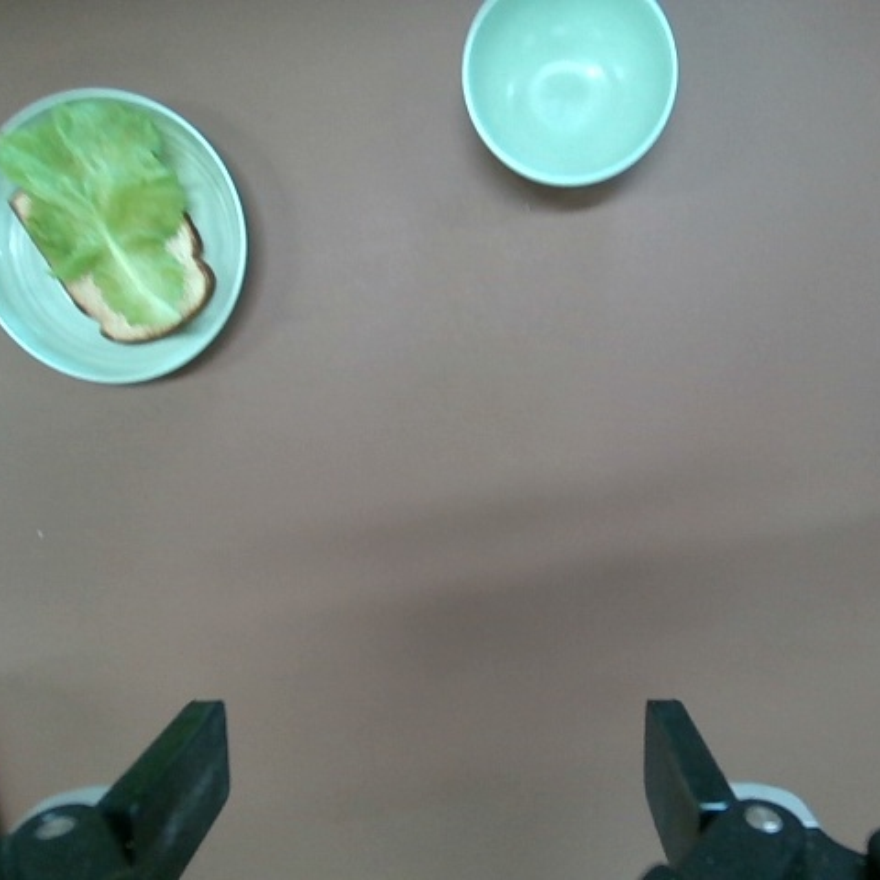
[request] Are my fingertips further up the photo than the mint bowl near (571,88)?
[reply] no
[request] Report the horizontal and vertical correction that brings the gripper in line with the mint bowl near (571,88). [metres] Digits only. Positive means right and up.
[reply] (0.070, 0.279)
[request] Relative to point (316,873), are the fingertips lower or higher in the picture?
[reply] higher
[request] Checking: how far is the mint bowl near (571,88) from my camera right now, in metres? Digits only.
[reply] 0.484
